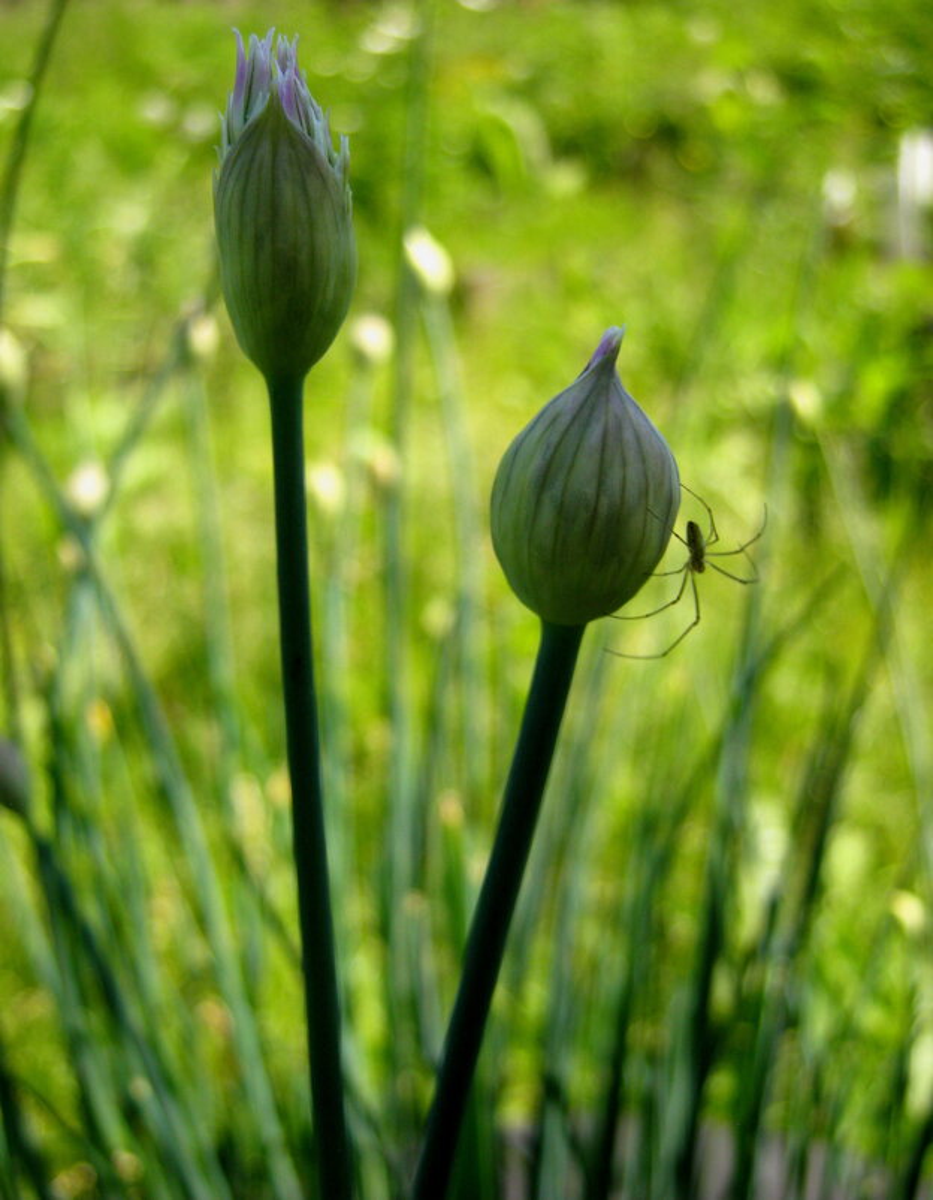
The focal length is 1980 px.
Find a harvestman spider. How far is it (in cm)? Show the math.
Location: (694, 570)
Opposite edges: (637, 657), (766, 509)
Size in the image = sqrt((766 - 637)**2 + (657 - 509)**2) = 196 px
True size ~ 1.4 cm
Distance = focal length * true size / size in the image = 1980 * 1.4 / 196 = 14.1 cm
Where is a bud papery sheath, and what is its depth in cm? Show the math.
Location: (283, 217)
Opposite edges: (268, 35), (295, 376)
Size in the image = sqrt((295 - 268)**2 + (376 - 35)**2) = 342 px
True size ~ 2.1 cm
Distance = focal length * true size / size in the image = 1980 * 2.1 / 342 = 12.2 cm
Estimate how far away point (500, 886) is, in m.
0.123
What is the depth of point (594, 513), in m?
0.118
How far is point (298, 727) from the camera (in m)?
0.122
